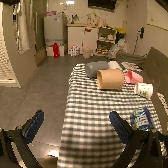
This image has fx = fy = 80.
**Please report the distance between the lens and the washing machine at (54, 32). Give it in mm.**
1445 mm.

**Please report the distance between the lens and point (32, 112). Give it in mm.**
681 mm.

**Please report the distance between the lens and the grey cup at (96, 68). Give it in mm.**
334 mm.

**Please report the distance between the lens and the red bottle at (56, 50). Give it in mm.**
1648 mm.

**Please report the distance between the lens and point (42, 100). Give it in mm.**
822 mm.

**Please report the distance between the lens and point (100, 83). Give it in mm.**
321 mm.

